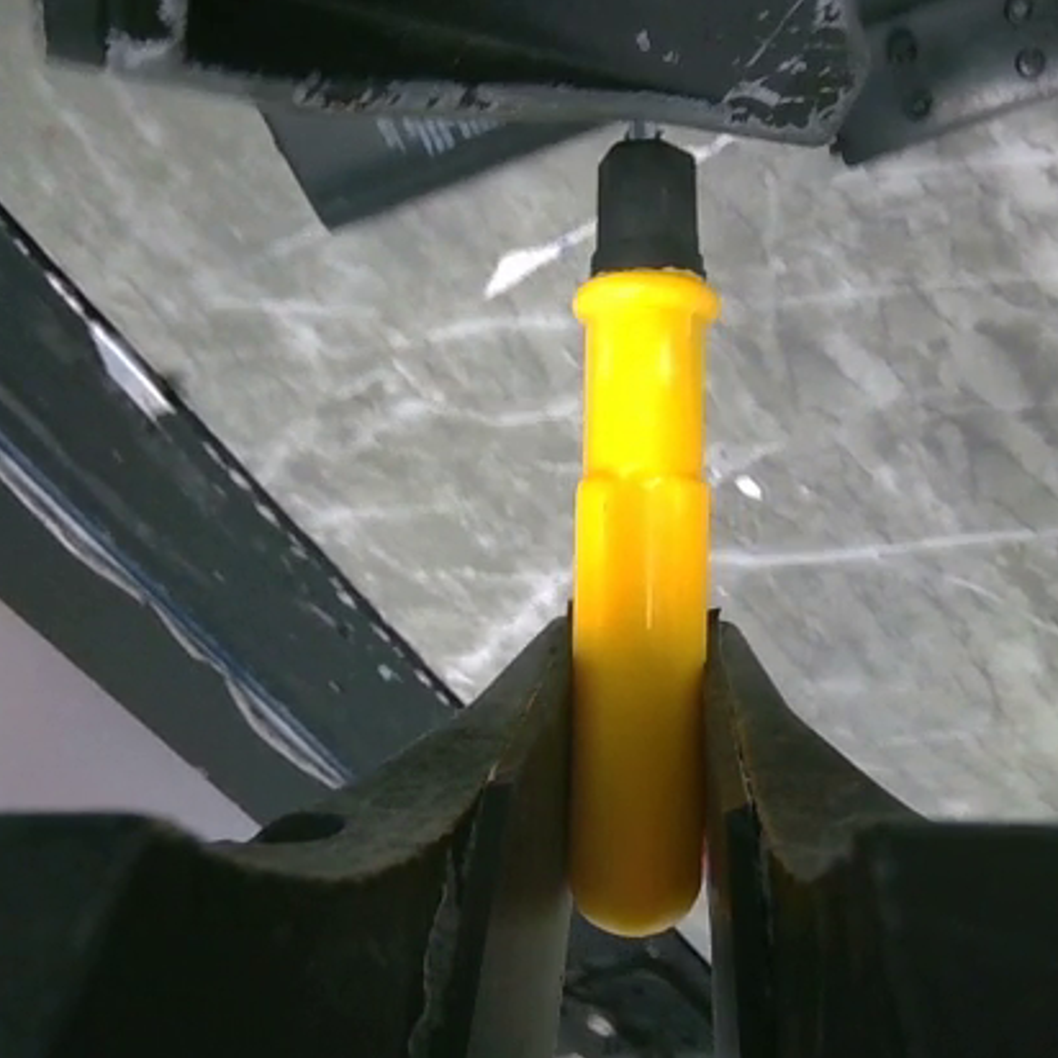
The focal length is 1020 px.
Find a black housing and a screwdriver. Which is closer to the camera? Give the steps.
Black housing: at (481, 11), depth ≈ 10.1 cm
Screwdriver: at (640, 576), depth ≈ 12.2 cm
Compare the depths: 10.1 < 12.2
Closer: black housing
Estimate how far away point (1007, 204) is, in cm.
23.7
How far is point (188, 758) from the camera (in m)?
0.39
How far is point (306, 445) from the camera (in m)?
0.30
